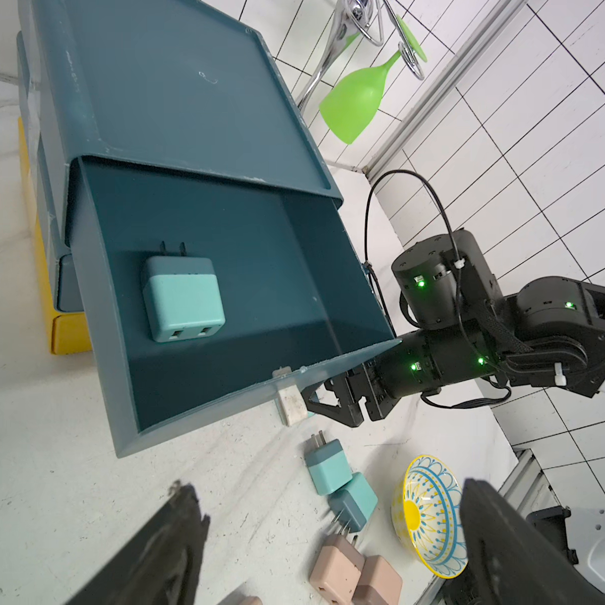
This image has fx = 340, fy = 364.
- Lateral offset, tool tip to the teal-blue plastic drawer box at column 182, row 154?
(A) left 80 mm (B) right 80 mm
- A
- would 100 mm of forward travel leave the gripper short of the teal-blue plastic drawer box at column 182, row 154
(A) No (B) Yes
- B
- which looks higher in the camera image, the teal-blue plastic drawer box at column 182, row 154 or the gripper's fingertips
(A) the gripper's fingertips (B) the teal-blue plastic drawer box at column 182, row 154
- B
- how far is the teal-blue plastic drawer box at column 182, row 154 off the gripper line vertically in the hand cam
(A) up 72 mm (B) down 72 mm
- A
